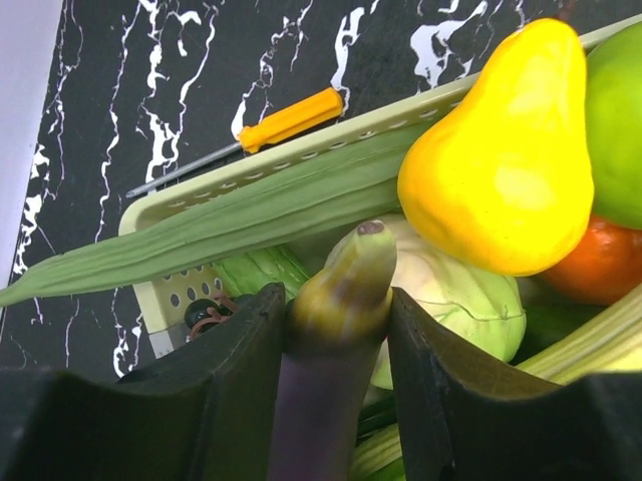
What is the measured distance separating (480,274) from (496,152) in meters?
0.068

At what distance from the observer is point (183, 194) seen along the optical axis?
214 millimetres

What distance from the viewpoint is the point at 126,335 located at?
320 mm

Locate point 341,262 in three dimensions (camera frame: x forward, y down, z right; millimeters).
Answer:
(118, 6, 6)

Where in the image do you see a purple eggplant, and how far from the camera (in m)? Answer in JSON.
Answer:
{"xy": [325, 401], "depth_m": 0.135}

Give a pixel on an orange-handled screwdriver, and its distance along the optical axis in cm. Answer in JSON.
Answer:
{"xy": [275, 125], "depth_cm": 27.2}

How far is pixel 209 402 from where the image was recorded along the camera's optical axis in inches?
2.48

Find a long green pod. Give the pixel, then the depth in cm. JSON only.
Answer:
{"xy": [225, 225], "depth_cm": 19.7}

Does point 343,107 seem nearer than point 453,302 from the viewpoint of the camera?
No

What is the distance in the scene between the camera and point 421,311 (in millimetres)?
115

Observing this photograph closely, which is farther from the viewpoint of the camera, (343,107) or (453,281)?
(343,107)

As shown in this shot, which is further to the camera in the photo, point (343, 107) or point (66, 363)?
point (66, 363)

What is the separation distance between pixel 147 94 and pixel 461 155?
24.5 centimetres

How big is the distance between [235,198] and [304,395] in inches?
3.94

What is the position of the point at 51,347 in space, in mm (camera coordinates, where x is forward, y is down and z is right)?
(336, 81, -205)

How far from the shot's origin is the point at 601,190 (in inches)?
6.34

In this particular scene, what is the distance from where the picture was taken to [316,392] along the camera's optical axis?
0.438 ft

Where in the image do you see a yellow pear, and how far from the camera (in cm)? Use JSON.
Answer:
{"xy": [501, 160], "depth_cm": 13.4}

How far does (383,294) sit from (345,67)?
0.194 meters

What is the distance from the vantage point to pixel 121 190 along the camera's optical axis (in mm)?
312

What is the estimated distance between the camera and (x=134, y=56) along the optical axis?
0.304 metres
